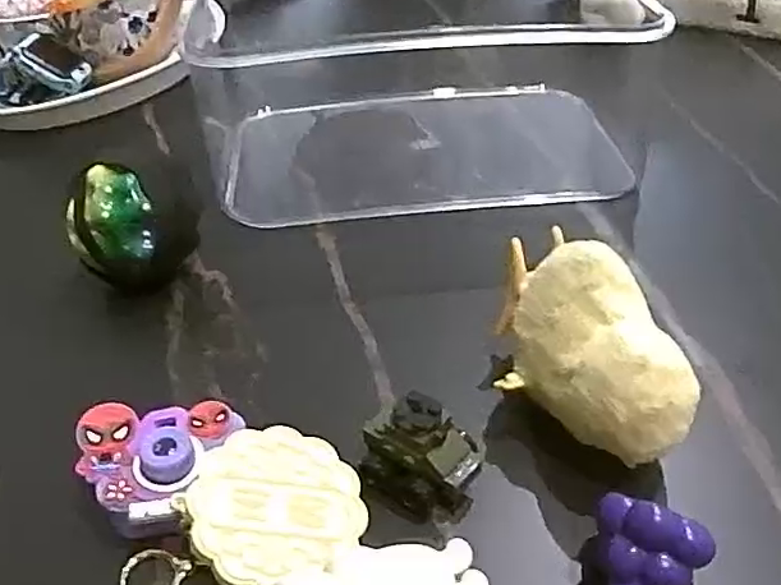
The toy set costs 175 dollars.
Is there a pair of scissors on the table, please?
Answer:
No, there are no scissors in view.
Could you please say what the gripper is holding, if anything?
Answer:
Nothing that can be seen
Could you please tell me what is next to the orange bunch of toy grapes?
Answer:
The bunch of rounded, grape-like shapes is actually purple, not orange, and it sits near the pale yellow plush.
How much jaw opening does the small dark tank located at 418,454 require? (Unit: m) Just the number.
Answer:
0.042
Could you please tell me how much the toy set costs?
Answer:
The toy set costs 175 dollars.
